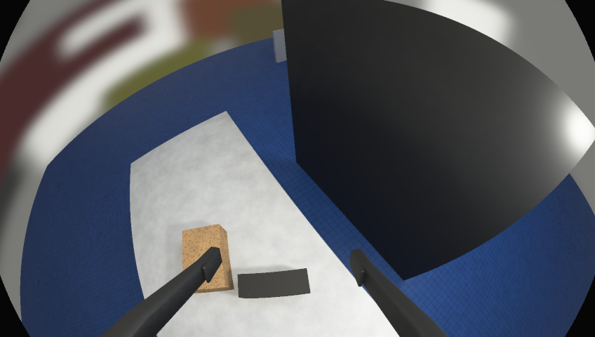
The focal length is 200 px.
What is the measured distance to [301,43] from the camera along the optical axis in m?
0.694

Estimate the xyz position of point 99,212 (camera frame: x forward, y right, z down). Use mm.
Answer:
(1197, -1957, 433)

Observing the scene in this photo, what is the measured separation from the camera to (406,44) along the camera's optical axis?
0.358 metres

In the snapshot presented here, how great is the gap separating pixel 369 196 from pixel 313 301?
1.876ft

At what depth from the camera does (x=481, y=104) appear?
269mm

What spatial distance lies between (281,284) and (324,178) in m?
0.850

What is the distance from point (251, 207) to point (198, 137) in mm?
426

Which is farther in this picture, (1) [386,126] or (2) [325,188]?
(2) [325,188]

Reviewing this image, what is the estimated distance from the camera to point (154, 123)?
1.998m

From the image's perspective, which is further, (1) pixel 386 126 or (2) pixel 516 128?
(1) pixel 386 126

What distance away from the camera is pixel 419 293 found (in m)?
0.791

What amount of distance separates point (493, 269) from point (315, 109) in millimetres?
1609

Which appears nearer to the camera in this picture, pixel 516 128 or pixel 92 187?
pixel 516 128

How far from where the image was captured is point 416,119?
452 millimetres

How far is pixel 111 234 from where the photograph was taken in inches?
41.92

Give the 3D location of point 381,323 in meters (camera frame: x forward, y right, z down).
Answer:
(0.313, 0.186, 0.343)

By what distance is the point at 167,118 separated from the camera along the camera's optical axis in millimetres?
2035
